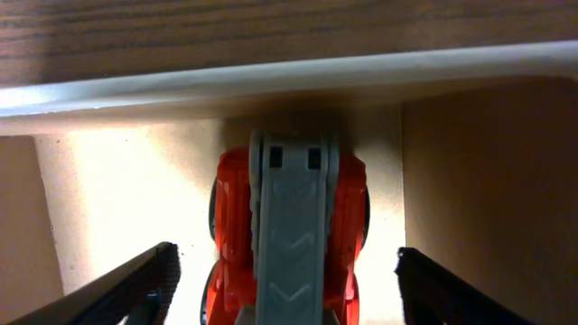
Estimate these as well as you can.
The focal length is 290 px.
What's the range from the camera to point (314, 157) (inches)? Point (314, 157) sits about 3.2 inches away.
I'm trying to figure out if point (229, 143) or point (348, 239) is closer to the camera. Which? Closer: point (348, 239)
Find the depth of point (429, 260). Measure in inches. It's 3.2 inches away.
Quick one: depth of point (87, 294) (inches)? It's 2.6 inches away.
